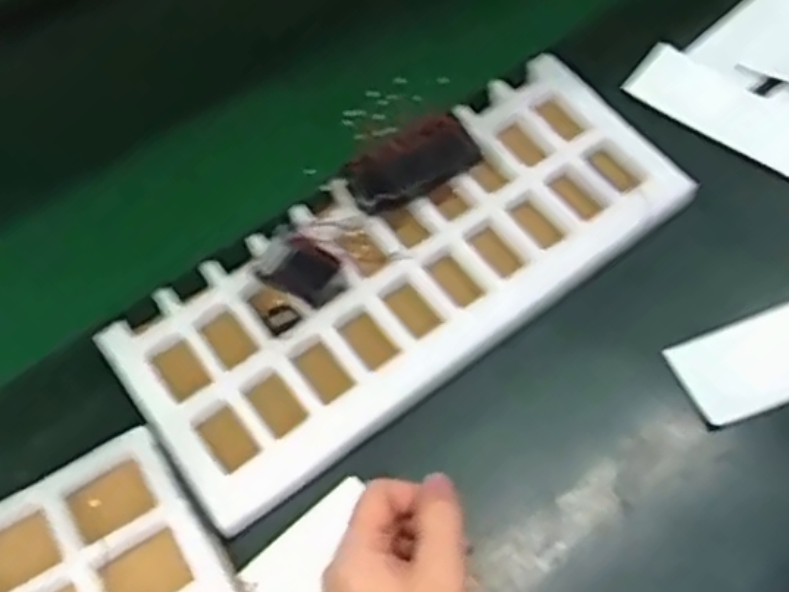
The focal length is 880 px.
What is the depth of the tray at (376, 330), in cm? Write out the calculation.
Endpoints: (155, 437), (616, 110)
Real span ~ 37.6 cm
Apparent span = sqrt((616 - 155)**2 + (437 - 110)**2) = 565 px
Depth = focal length * real span / apparent span = 880 * 37.6 / 565 = 58.6 cm
